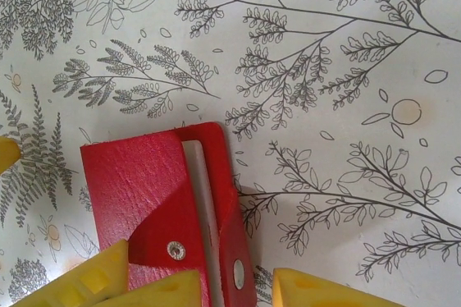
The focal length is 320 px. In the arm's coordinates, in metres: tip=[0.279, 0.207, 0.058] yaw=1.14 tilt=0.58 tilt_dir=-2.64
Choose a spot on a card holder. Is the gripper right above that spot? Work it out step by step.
Card holder: pixel (144, 191)
Spot straight below the gripper: (286, 235)
Offset right in the picture: about -0.061 m
Offset up in the picture: about 0.017 m
Picture right, in the arm's axes = (cos(yaw), sin(yaw)) = (cos(1.14), sin(1.14)) = (0.418, 0.909)
Picture up, in the arm's axes = (-sin(yaw), cos(yaw)) = (-0.909, 0.418)
Move = offset right * picture right + offset up * picture up = -0.061 * (0.418, 0.909) + 0.017 * (-0.909, 0.418) = (-0.041, -0.048) m
Goal = tip + move = (0.279, 0.207) + (-0.041, -0.048) = (0.238, 0.159) m
Distance to move = sqrt((-0.041)^2 + (-0.048)^2) = 0.063 m
Lined up (within 0.02 m)? 0.063 >= 0.02, so no
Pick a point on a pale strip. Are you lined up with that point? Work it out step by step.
Pale strip: pixel (206, 212)
Spot straight below the gripper: (286, 235)
Offset right in the picture: about -0.032 m
Offset up in the picture: about 0.010 m
Picture right, in the arm's axes = (cos(yaw), sin(yaw)) = (cos(1.14), sin(1.14)) = (0.418, 0.909)
Picture up, in the arm's axes = (-sin(yaw), cos(yaw)) = (-0.909, 0.418)
Move = offset right * picture right + offset up * picture up = -0.032 * (0.418, 0.909) + 0.010 * (-0.909, 0.418) = (-0.022, -0.025) m
Goal = tip + move = (0.279, 0.207) + (-0.022, -0.025) = (0.257, 0.182) m
Distance to move = sqrt((-0.022)^2 + (-0.025)^2) = 0.033 m
Lined up (within 0.02 m)? 0.033 >= 0.02, so no
